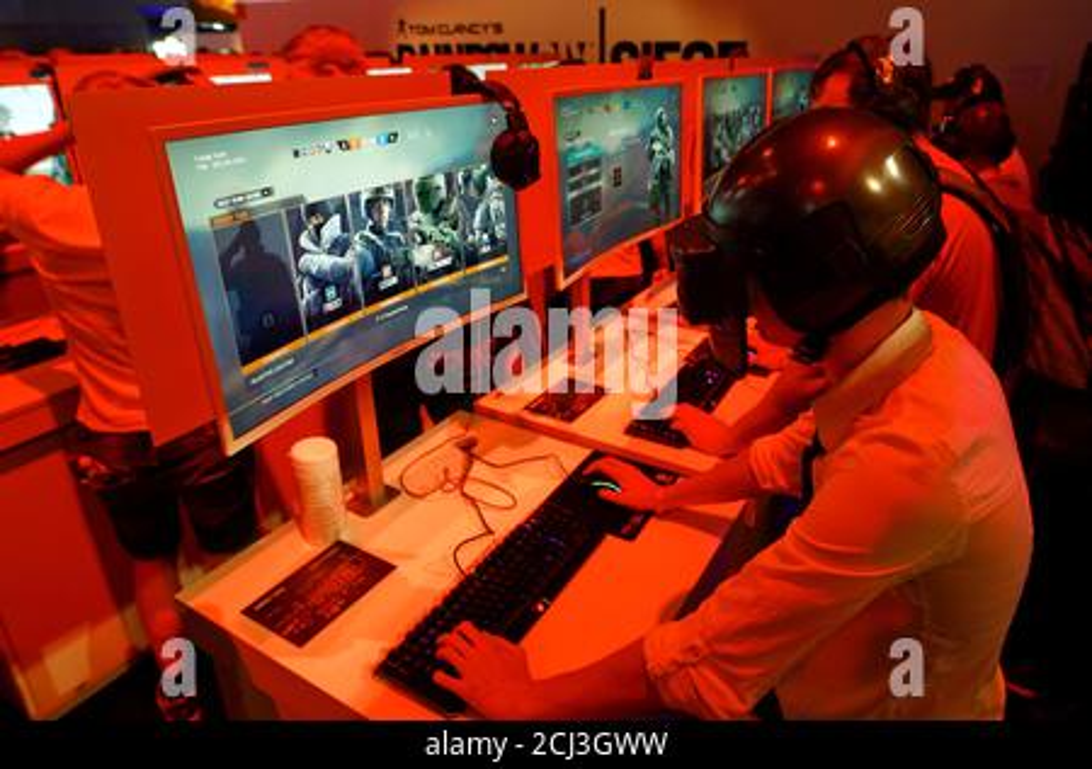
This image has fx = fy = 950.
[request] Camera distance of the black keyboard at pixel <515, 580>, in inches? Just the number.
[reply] 46.6
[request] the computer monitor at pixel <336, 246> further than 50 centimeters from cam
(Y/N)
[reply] Y.
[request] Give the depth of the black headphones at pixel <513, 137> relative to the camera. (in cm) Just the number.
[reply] 140.5
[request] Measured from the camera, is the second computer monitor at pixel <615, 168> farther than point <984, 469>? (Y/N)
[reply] Y.
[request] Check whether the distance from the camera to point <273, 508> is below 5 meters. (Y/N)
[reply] Y.
